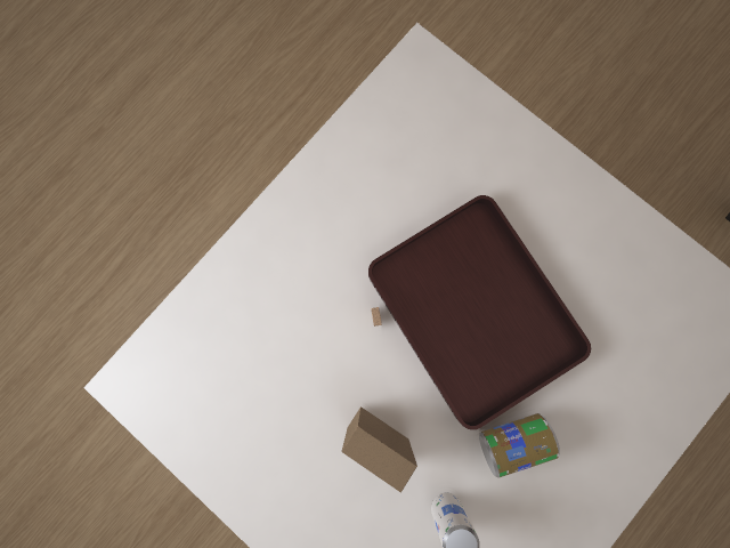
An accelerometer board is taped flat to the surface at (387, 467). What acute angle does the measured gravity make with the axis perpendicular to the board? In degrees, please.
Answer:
0 deg
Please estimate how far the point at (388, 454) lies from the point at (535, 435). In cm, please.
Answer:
25 centimetres
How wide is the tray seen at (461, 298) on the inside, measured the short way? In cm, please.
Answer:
25 centimetres
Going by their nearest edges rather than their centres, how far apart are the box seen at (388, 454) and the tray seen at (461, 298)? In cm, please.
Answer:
9 centimetres
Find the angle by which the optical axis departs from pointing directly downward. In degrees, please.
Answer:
7 deg
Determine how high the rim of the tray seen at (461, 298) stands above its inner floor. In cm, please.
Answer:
3 centimetres
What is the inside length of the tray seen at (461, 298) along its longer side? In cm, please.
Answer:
32 centimetres
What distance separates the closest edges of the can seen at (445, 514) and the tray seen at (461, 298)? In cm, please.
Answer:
12 centimetres
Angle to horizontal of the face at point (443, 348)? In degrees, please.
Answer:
0 deg
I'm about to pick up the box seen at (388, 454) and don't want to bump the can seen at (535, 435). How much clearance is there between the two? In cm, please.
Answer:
12 centimetres
